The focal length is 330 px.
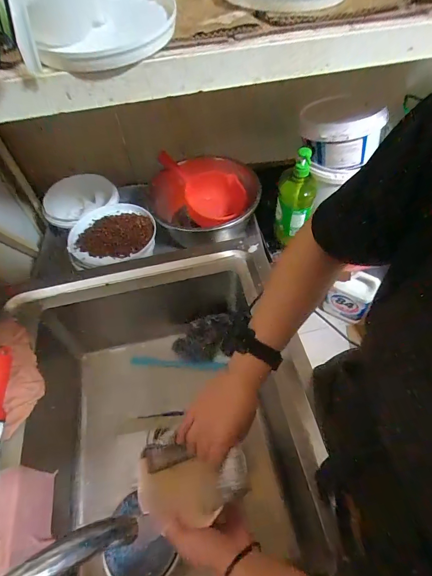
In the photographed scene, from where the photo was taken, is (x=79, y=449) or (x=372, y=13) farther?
(x=79, y=449)

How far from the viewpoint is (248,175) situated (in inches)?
38.27

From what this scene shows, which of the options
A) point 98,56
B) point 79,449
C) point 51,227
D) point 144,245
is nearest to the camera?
point 98,56

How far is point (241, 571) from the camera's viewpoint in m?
0.37

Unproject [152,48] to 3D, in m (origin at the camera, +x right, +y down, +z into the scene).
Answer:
(-0.082, -0.313, 0.419)

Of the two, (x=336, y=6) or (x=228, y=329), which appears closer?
(x=336, y=6)

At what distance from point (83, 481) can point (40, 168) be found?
0.77m

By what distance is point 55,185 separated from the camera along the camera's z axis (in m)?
0.98

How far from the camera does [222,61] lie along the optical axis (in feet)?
1.48

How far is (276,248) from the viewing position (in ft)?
3.08

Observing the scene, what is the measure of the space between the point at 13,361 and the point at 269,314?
0.47m

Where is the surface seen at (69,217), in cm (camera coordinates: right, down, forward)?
(-48.6, -24.0, 109.5)

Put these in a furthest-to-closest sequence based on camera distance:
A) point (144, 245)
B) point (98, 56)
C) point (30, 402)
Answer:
point (144, 245)
point (30, 402)
point (98, 56)

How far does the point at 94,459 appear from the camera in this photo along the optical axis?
2.282 ft

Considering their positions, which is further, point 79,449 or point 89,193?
point 89,193

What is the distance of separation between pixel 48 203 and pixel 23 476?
2.634 ft

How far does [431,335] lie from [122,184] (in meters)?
0.89

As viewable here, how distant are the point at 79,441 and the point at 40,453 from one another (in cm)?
7.3

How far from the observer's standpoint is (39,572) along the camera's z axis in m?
0.24

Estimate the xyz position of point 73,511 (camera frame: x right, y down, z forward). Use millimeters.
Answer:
(-263, 411, 631)

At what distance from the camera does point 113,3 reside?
50.4 cm

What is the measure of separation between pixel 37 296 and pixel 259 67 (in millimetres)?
581

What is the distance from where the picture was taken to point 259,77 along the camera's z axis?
0.47 metres
